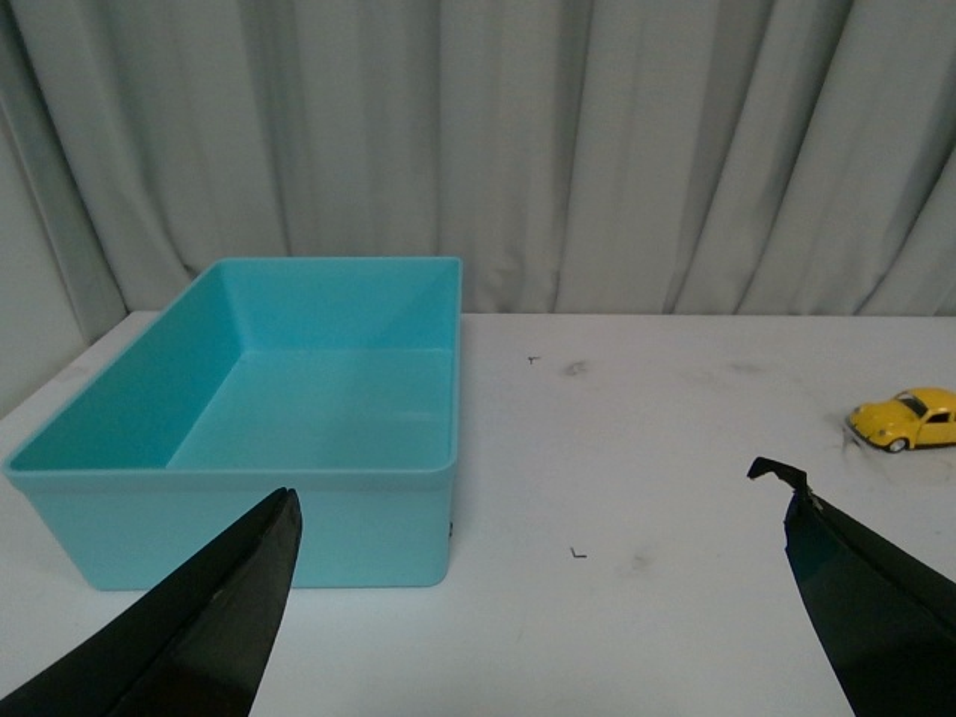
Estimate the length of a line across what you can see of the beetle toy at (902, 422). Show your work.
Actual size: about 4.7 cm
Edge pixels: (899, 393), (905, 448)
Apparent size = sqrt((905 - 899)^2 + (448 - 393)^2) = 55 px
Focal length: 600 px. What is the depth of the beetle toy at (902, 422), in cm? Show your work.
Depth = focal length * actual size / apparent size = 600 * 4.7 / 55 = 51.3 cm
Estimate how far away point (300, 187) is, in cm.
61.6
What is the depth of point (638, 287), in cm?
66.6
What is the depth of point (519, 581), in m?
0.396
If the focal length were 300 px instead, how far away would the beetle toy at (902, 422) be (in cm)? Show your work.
Depth = focal length * actual size / apparent size = 300 * 4.7 / 55 = 25.6 cm
